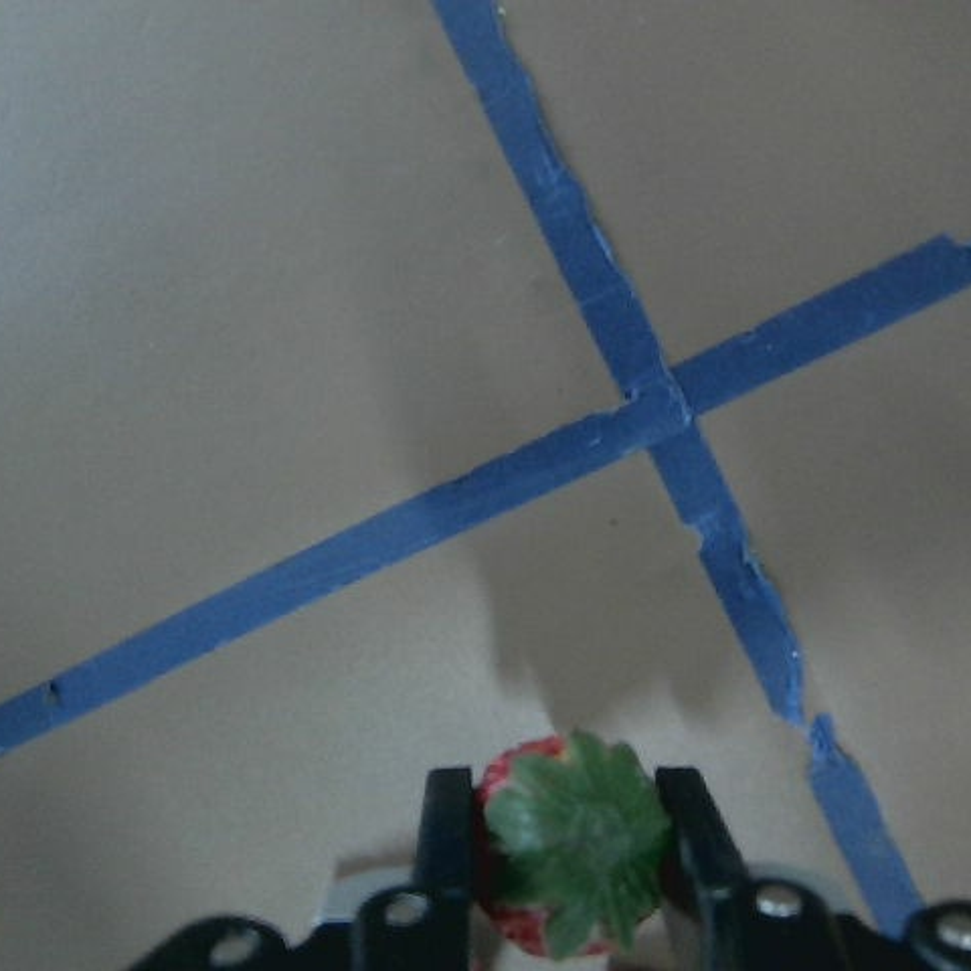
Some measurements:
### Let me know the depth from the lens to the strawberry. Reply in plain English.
The depth is 13.3 cm.

